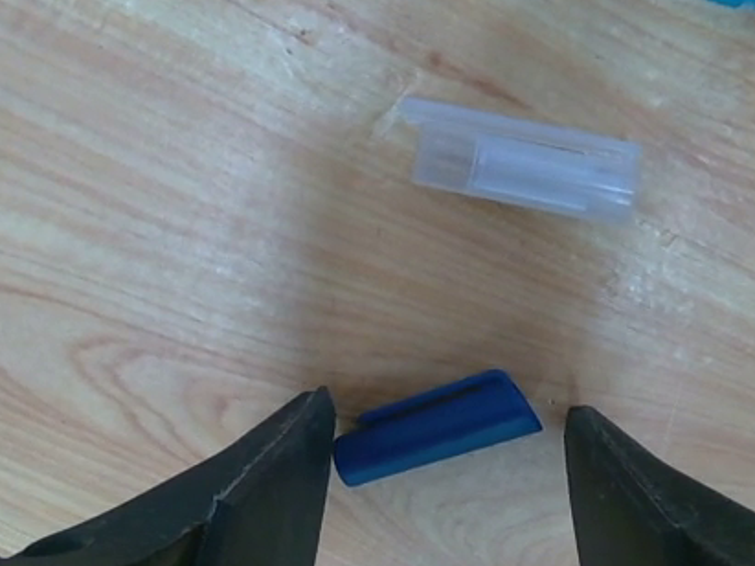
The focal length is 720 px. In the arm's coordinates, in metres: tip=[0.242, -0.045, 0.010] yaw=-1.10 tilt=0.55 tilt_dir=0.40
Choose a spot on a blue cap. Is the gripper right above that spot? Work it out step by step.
Blue cap: pixel (471, 414)
Where the gripper would land: (444, 413)
Offset right in the picture ≈ 0.006 m
Offset up in the picture ≈ 0.003 m
Picture right, in the arm's axes = (cos(yaw), sin(yaw)) = (cos(-1.10), sin(-1.10)) = (0.454, -0.891)
Picture up, in the arm's axes = (-sin(yaw), cos(yaw)) = (0.891, 0.454)
Move = offset right × picture right + offset up × picture up = 0.006 × (0.454, -0.891) + 0.003 × (0.891, 0.454) = (0.005, -0.004) m
Target = tip + move = (0.242, -0.045) + (0.005, -0.004) = (0.247, -0.049) m
Length of the move = √(0.005² + (-0.004)²) = 0.006 m
Lined up (within 0.02 m)? 0.006 < 0.02, so yes
